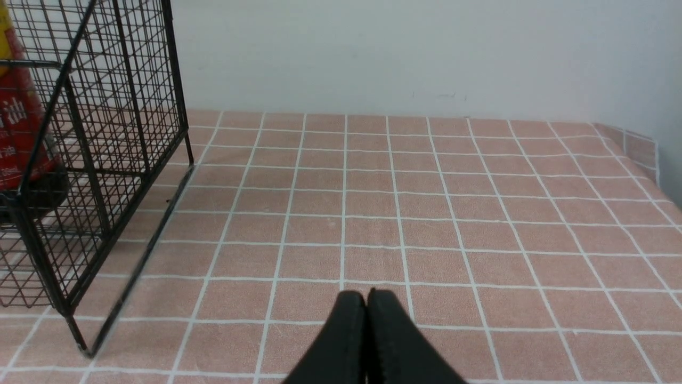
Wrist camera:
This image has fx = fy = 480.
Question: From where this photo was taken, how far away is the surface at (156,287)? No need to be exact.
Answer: approximately 35 cm

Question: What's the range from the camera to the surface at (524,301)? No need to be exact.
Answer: approximately 34 cm

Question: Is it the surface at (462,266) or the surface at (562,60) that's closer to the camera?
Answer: the surface at (462,266)

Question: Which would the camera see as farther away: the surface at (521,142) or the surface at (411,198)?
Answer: the surface at (521,142)

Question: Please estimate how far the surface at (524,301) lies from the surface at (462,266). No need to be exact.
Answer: approximately 5 cm

